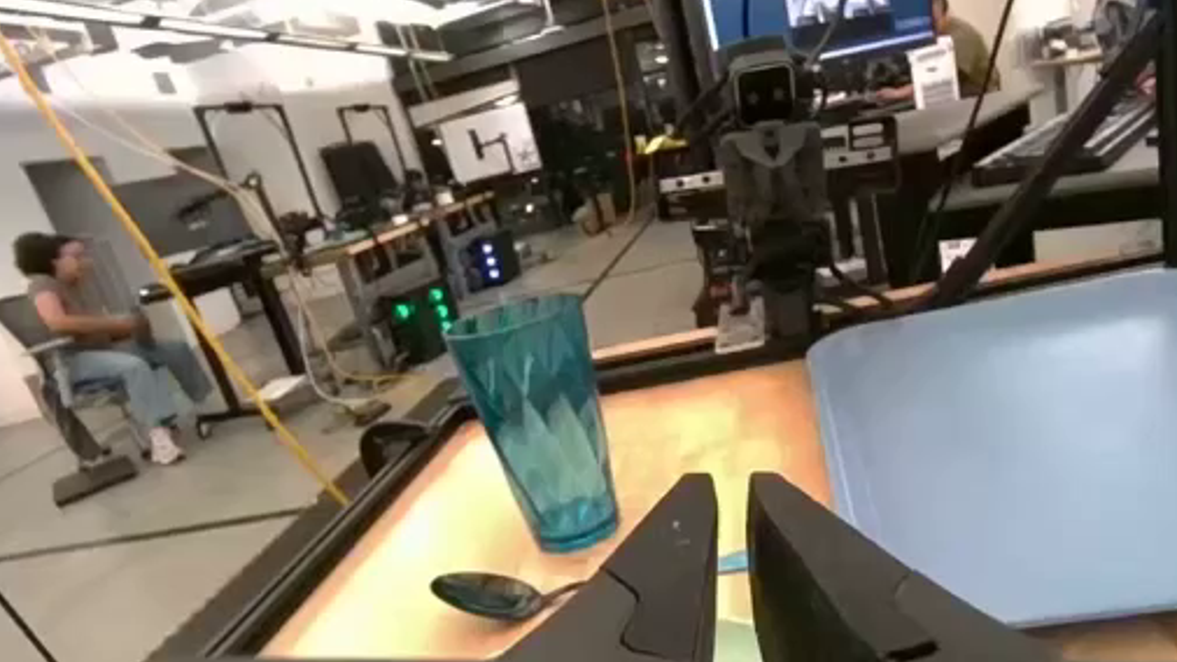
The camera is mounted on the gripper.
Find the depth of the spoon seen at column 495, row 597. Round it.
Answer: Maybe 0.44 m.
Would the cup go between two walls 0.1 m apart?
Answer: Yes
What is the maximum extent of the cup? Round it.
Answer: I'd say 0.17 m.
